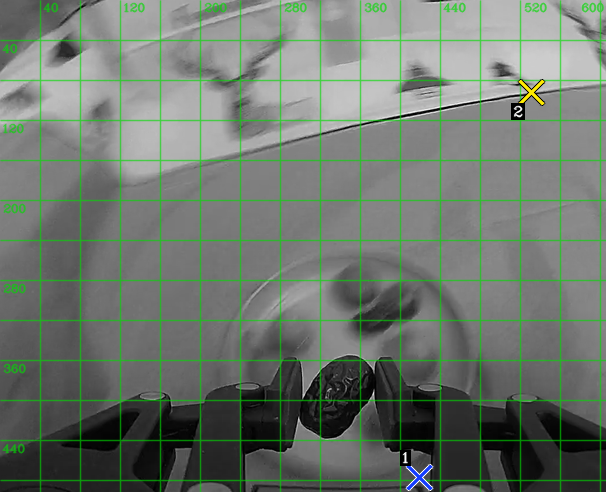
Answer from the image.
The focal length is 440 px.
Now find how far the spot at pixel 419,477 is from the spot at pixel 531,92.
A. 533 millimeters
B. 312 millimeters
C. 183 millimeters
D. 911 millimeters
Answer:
A.
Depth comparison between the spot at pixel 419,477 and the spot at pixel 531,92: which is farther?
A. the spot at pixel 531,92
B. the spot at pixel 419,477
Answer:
A.
